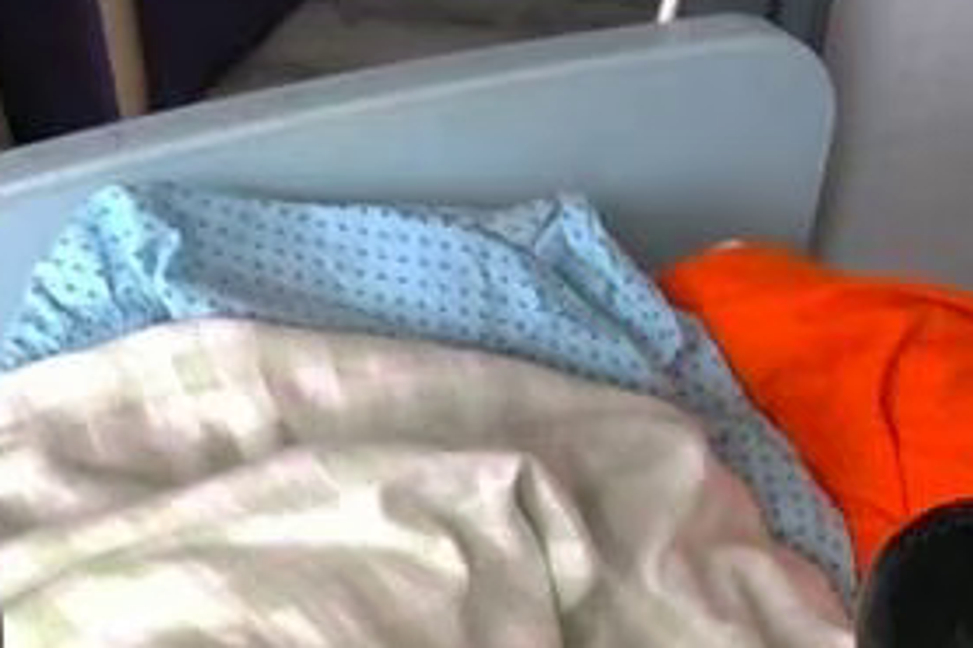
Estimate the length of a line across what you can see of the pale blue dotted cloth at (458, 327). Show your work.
Real span ≈ 22.5 cm
Endpoints: (76, 221), (756, 411)
Span in the image = √((756 - 76)² + (411 - 221)²) = 706 px
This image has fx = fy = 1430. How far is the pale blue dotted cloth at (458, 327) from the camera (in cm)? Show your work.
Distance = focal length · real span / span in the image = 1430 · 22.5 / 706 = 45.6 cm
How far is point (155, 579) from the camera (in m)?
0.34
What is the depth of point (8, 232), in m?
0.46
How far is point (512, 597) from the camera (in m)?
0.36
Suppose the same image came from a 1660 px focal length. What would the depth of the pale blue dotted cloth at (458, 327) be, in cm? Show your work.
Distance = focal length · real span / span in the image = 1660 · 22.5 / 706 = 52.9 cm
